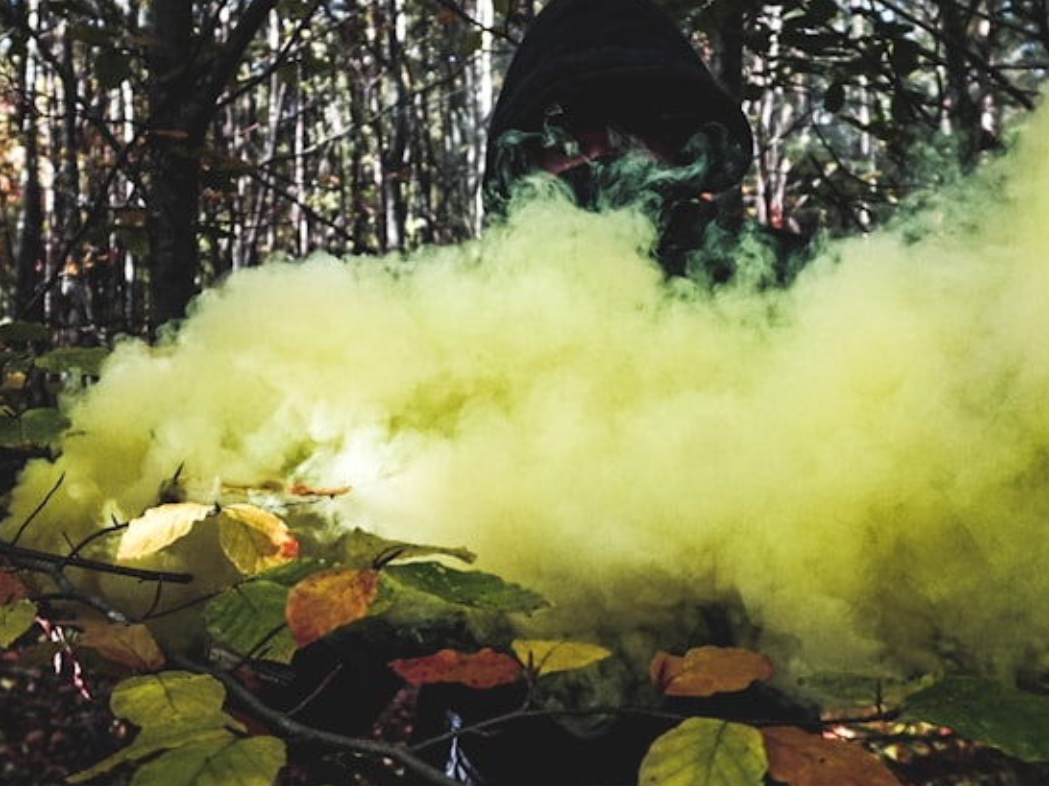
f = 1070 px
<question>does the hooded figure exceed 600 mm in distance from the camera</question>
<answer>Yes</answer>
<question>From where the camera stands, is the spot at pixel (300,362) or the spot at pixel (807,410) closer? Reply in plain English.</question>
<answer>The spot at pixel (807,410), I think.</answer>
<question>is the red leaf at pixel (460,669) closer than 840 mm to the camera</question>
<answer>Yes</answer>
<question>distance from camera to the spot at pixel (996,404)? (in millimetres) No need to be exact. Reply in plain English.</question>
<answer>It's 485 mm away.</answer>
